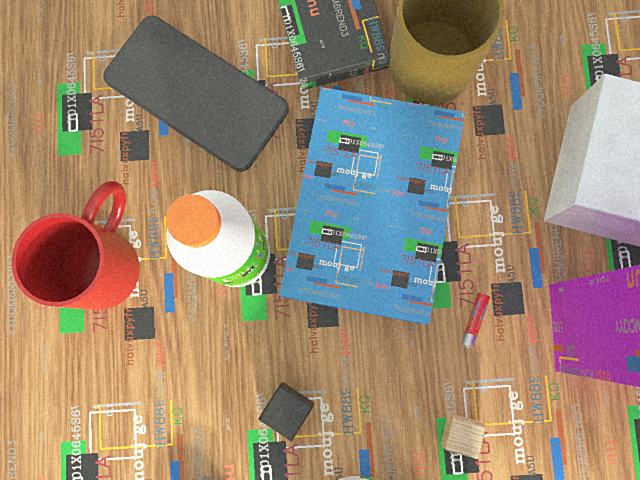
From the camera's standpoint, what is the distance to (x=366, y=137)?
528mm

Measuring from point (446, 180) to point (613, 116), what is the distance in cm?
12.9

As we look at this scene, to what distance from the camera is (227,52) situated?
0.566m

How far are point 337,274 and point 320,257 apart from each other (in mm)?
19

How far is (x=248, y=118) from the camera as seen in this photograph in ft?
1.800

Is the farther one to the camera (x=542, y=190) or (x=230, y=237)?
(x=542, y=190)

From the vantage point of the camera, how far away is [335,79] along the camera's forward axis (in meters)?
0.553

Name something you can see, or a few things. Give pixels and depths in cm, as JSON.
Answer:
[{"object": "book", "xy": [373, 206], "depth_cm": 52.0}, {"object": "block", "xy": [463, 435], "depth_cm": 49.2}]

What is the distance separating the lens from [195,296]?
53.7 cm

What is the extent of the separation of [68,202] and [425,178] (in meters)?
0.300

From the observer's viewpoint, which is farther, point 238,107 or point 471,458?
point 238,107

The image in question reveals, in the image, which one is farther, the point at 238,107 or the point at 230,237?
the point at 238,107

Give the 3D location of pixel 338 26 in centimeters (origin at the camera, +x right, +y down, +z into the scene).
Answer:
(1.5, -17.7, 53.9)

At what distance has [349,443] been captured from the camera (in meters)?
0.518

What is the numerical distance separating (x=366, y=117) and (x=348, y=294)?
0.475 feet

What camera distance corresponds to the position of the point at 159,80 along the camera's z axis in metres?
0.555

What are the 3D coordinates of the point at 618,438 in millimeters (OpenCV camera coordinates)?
(235, 156, 512)

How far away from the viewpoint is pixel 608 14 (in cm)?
56.1
